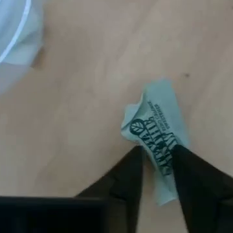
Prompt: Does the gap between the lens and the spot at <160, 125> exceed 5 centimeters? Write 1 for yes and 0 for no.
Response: 1

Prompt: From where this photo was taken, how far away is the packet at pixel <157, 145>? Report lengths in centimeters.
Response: about 9.6 centimeters

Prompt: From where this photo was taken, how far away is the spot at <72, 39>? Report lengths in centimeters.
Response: about 10.8 centimeters

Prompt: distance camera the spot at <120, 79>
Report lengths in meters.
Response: about 0.105 meters

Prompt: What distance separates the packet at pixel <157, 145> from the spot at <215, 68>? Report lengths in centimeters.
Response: about 4.9 centimeters

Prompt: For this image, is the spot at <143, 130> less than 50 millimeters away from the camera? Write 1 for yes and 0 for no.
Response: 0

